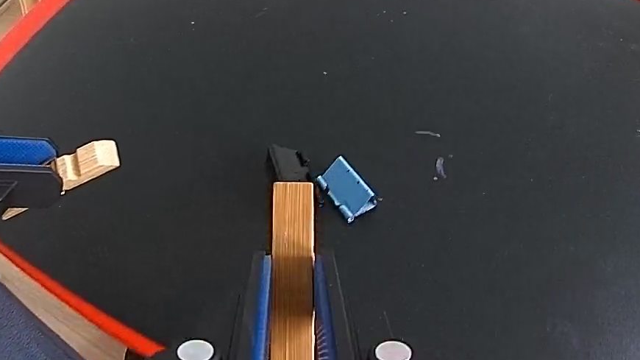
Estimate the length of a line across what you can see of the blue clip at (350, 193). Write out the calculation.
Actual size ≈ 3.3 cm
Edge pixels: (329, 166), (364, 212)
Size in the image = √((364 - 329)² + (212 - 166)²) = 58 px
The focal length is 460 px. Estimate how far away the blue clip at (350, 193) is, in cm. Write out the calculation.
Distance from the camera = focal length · actual size / size in the image = 460 · 3.3 / 58 = 26.2 cm
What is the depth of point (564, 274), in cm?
21.3
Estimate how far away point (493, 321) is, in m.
0.205
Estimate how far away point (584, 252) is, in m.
0.218
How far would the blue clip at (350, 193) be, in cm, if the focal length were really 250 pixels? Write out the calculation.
Distance from the camera = focal length · actual size / size in the image = 250 · 3.3 / 58 = 14.2 cm
